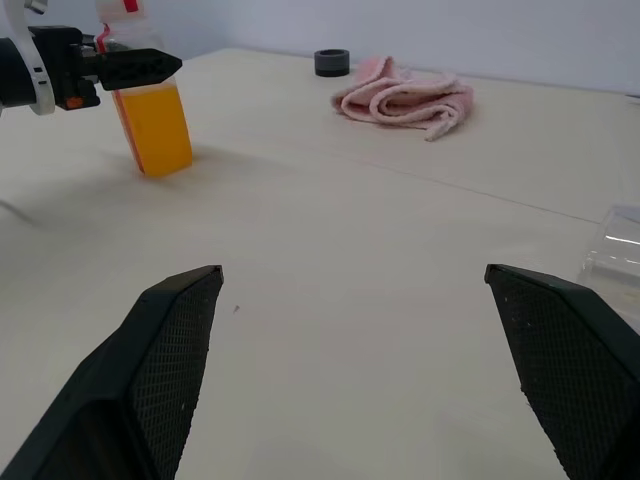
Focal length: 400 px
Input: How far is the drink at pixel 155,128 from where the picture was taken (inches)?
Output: That's 15.7 inches.
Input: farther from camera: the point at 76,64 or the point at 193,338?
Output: The point at 76,64, it's more distant.
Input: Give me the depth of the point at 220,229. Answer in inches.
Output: Estimated at 13.0 inches.
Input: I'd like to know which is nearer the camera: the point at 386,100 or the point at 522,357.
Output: The point at 522,357 is nearer.
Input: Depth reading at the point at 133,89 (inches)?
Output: Close to 14.4 inches.
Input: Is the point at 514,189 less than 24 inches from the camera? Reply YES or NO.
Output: YES
